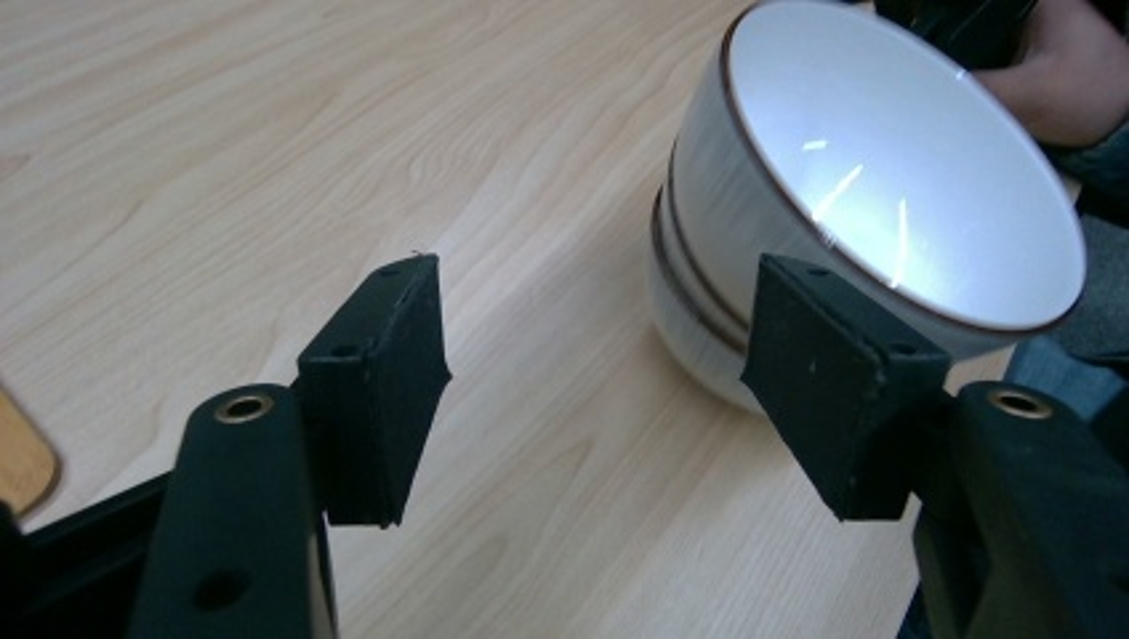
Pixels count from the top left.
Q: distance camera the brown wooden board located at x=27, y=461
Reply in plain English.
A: 20.2 cm or so.
